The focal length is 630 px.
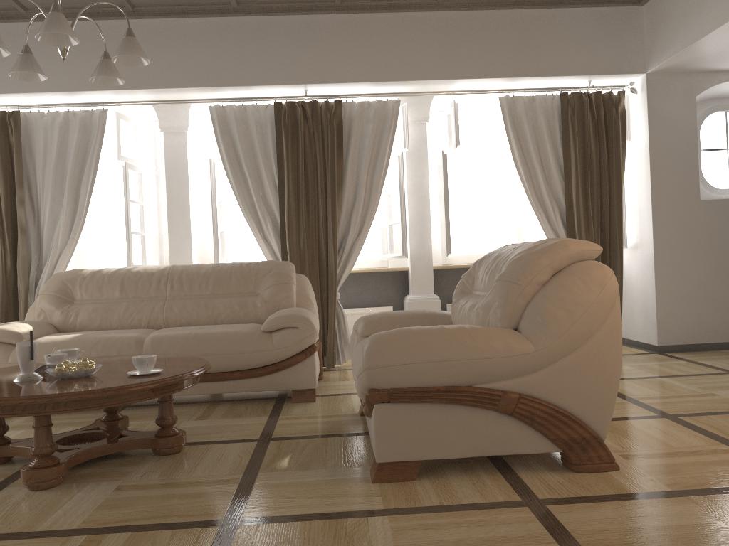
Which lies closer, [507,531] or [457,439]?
[507,531]

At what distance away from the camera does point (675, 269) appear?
520cm

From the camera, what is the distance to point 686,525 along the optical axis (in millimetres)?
1871

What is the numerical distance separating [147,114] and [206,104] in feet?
2.12

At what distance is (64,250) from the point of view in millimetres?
5127

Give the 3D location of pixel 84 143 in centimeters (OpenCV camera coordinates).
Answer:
(-229, -106, 515)

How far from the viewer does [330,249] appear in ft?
16.9

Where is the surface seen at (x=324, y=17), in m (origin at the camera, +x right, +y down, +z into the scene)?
(-0.32, -2.05, 5.05)

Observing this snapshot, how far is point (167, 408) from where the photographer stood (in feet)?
9.47

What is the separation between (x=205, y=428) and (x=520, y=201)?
13.0 ft

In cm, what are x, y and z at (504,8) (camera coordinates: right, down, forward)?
(113, -214, 509)

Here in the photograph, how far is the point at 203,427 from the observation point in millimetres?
3353

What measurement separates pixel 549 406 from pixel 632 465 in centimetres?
43

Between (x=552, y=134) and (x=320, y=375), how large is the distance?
110 inches

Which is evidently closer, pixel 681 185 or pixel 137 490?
pixel 137 490

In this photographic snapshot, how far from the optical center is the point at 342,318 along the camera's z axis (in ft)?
17.2

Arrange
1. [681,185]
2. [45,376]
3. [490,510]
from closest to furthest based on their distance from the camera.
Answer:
1. [490,510]
2. [45,376]
3. [681,185]

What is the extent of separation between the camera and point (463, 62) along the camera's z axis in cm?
510

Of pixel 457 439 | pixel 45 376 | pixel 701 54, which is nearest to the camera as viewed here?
pixel 457 439

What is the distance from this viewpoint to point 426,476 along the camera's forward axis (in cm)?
241

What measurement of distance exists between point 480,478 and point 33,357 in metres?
1.93

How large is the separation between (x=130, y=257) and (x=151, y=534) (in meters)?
3.69
